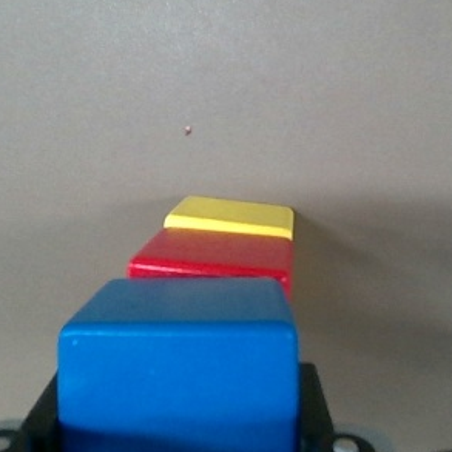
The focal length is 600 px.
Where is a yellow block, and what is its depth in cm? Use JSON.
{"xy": [229, 218], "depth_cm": 23.5}
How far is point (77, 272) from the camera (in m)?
0.283
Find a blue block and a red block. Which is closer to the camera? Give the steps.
Blue block: at (175, 400), depth ≈ 12.1 cm
Red block: at (210, 258), depth ≈ 18.1 cm
Compare the depths: 12.1 < 18.1
Closer: blue block
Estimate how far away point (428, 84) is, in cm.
25.7
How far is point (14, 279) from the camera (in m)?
0.287
